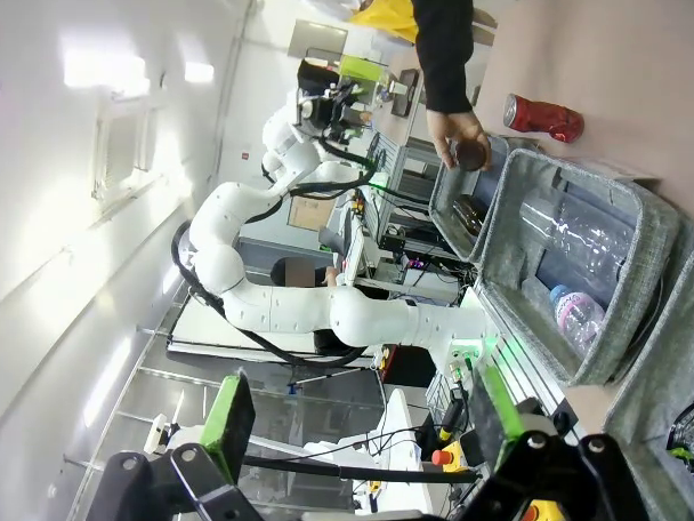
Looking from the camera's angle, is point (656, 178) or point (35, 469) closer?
point (656, 178)

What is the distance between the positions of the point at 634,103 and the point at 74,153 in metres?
2.824

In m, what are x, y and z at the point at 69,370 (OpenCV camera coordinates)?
(-2.071, 0.803, 2.497)

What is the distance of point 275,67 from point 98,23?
3.446 metres

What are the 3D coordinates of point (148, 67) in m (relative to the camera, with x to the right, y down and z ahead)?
(-1.612, -1.576, 2.839)

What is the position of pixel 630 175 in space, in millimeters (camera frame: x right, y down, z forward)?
(330, -102, 394)

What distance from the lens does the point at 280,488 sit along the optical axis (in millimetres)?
2920

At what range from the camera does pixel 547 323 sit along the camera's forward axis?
0.534 meters

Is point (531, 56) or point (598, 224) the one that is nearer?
point (598, 224)

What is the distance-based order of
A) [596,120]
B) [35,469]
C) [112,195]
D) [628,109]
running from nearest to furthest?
[628,109]
[596,120]
[35,469]
[112,195]

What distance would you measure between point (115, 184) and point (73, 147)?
677mm

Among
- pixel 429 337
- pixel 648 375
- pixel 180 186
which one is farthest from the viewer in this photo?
pixel 180 186

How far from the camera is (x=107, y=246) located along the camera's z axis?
287.3 centimetres

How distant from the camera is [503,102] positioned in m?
0.813

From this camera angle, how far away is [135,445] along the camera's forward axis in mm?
2925

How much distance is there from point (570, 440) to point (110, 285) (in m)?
3.454

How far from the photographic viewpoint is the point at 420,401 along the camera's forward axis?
1334 millimetres

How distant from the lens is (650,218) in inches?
12.03

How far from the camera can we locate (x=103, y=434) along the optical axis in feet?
9.271

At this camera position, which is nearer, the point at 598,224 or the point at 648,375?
the point at 648,375

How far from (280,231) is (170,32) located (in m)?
3.285

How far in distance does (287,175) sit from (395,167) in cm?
130.1

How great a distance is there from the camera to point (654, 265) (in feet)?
1.048
